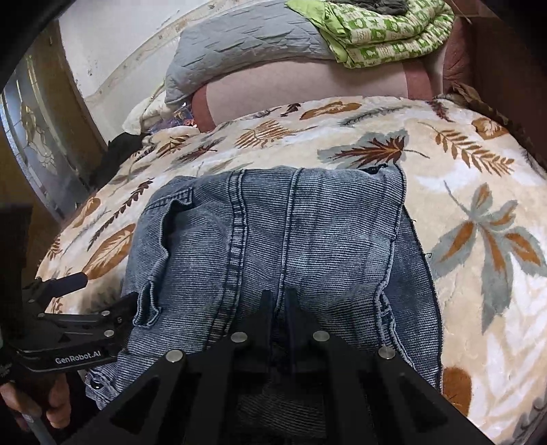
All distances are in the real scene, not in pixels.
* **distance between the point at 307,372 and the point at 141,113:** 967 mm.
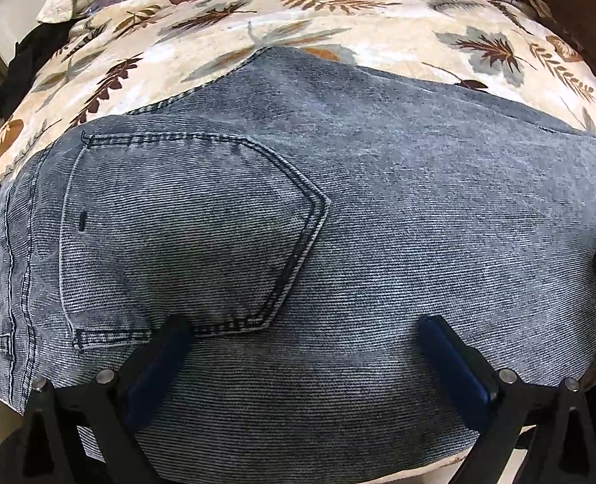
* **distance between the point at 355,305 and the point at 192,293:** 65 mm.
